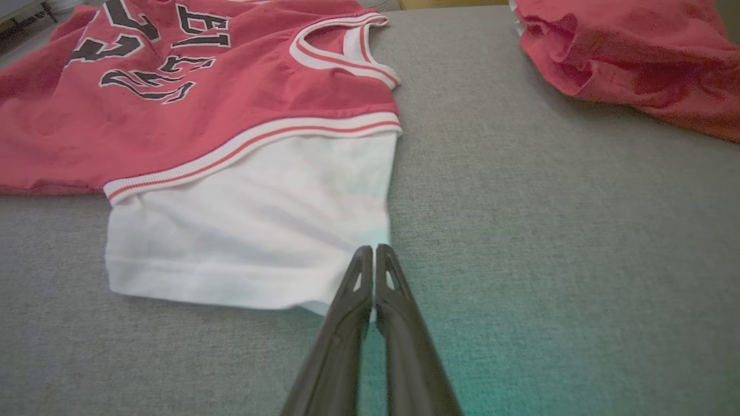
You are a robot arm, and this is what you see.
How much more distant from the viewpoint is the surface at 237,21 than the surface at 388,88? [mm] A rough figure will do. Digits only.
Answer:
64
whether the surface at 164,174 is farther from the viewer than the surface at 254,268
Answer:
yes
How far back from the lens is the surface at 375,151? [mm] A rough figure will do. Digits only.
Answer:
156
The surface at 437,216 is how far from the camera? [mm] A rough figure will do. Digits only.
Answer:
139
